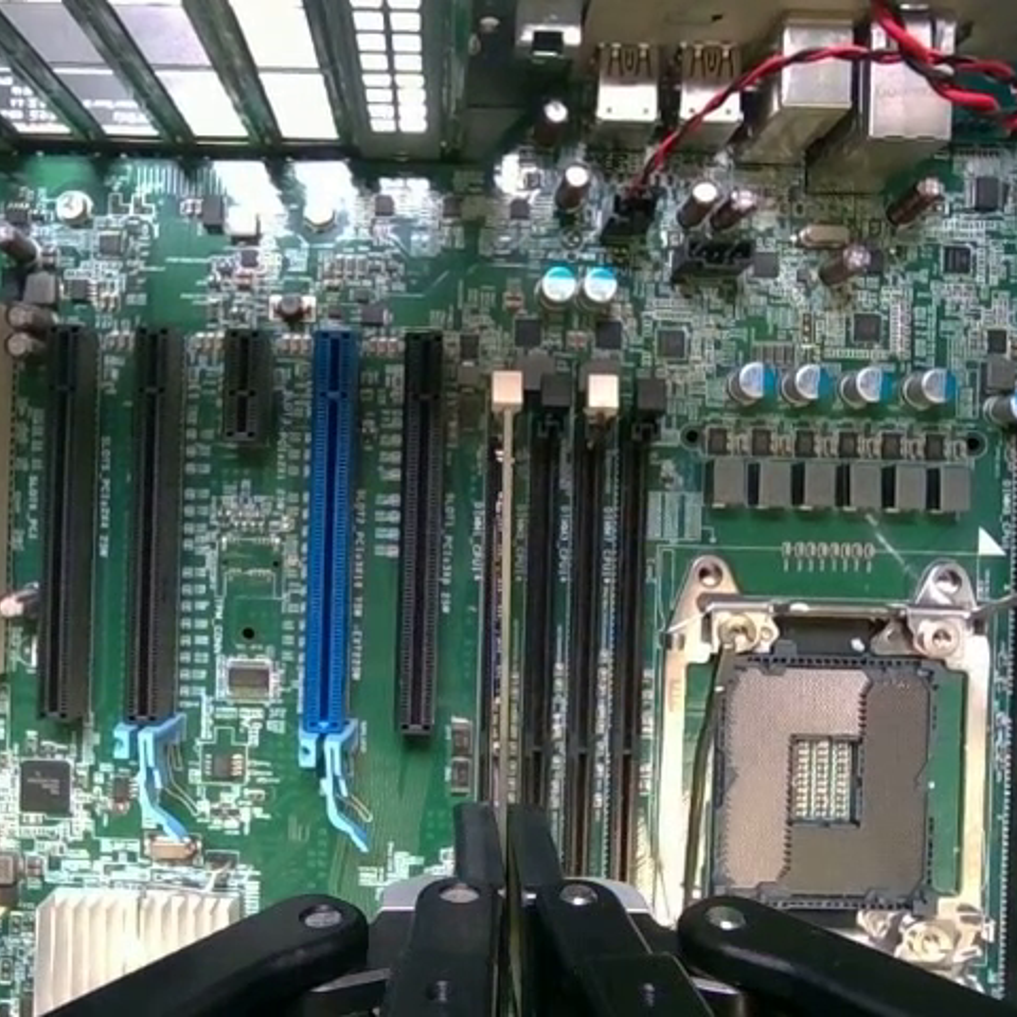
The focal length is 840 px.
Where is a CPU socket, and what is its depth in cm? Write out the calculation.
Location: (829, 774)
Edge pixels: (660, 736), (989, 742)
Apparent span = √((989 − 660)² + (742 − 736)²) = 329 px
Actual span ≈ 7.7 cm
Distance = focal length × actual span / apparent span = 840 × 7.7 / 329 = 19.7 cm
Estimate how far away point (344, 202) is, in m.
0.20
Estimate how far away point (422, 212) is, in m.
0.20
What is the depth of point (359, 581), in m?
0.20
